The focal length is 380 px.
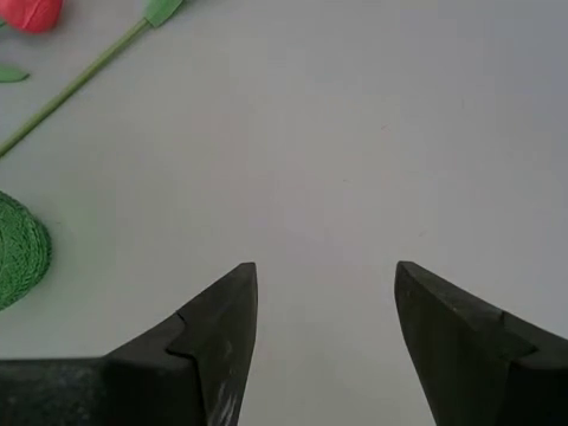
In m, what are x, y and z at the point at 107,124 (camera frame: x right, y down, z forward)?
(-0.116, -0.058, 0.255)

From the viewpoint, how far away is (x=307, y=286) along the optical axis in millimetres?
240

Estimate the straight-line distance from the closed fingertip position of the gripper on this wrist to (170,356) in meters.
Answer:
0.059

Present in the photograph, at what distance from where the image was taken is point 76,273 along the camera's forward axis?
0.805ft

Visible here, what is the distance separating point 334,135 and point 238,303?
0.189 meters

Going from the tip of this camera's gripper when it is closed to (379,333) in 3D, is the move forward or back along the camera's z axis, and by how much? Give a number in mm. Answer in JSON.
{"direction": "forward", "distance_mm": 127}

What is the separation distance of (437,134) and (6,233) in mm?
251

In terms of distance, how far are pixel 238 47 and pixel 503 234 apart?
210 millimetres

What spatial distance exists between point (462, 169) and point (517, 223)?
48 mm

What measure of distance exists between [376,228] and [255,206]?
0.256 feet

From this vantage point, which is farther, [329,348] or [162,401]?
[329,348]

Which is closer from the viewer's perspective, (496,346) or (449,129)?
(496,346)

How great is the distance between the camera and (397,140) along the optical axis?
24.9cm

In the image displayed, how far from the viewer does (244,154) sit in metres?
0.251

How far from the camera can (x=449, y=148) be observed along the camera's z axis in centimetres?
24.7

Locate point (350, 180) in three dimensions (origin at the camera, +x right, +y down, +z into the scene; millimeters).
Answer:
(43, -21, 247)

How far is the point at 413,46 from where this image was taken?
25.6 centimetres

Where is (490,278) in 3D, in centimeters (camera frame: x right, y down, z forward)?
(12.9, 4.1, 23.7)

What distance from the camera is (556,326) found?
23.3 cm

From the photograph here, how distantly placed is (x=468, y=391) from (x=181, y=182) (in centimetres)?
21.2

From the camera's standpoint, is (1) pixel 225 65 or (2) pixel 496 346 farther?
(1) pixel 225 65

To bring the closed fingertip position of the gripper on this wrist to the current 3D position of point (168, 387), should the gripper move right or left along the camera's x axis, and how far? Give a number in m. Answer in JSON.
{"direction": "left", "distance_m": 0.027}

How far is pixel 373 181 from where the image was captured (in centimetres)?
24.6

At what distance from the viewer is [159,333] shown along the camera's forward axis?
0.216ft

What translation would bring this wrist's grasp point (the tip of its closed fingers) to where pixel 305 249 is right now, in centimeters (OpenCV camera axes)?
(0.1, 0.4, 13.4)
